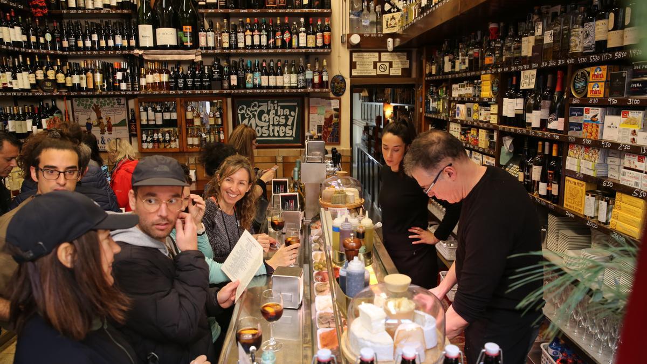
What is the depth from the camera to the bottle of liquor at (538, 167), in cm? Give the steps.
Opposite edges: (540, 141), (534, 192)
Actual size parallel to the image plane: about 37.6 cm
Size in pixels = sqrt((540 - 534)^2 + (192 - 141)^2) = 51 px
Focal length: about 450 px
Distance from the camera = focal length * actual size / size in pixels = 450 * 37.6 / 51 = 331.8 cm
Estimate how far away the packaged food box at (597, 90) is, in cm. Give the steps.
Opposite edges: (587, 87), (607, 87)
Actual size parallel to the image plane: about 11.3 cm
Size in pixels = 607 - 587 = 20 px
Distance from the camera = focal length * actual size / size in pixels = 450 * 11.3 / 20 = 254.2 cm
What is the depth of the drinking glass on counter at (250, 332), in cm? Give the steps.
Opposite edges: (248, 316), (248, 353)
Actual size parallel to the image plane: about 13.6 cm
Size in pixels = 353 - 316 = 37 px
Distance from the camera = focal length * actual size / size in pixels = 450 * 13.6 / 37 = 165.4 cm
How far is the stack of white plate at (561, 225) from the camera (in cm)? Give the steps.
Opposite edges: (551, 213), (551, 250)
Actual size parallel to the image plane: about 25.2 cm
Size in pixels = 250 - 213 = 37 px
Distance from the camera = focal length * actual size / size in pixels = 450 * 25.2 / 37 = 306.5 cm
